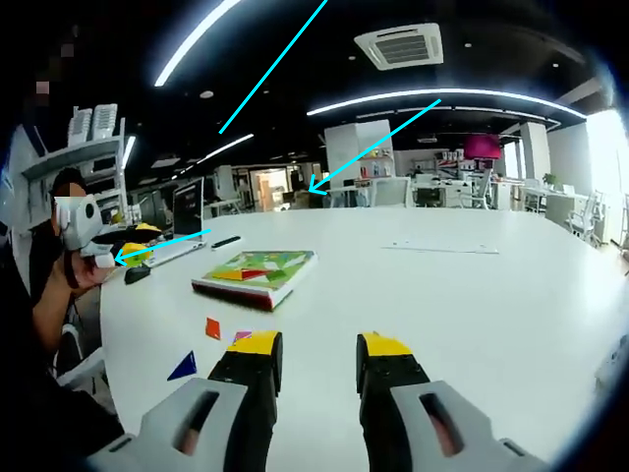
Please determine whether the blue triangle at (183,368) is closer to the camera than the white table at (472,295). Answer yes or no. Yes
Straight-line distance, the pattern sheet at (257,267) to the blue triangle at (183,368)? 26 cm
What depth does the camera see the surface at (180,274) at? 47 cm
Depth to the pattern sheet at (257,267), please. 41 cm
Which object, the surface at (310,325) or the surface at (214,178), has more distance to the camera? The surface at (214,178)
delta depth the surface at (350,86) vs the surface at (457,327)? 260 cm
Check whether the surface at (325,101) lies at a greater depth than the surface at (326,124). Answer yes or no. No
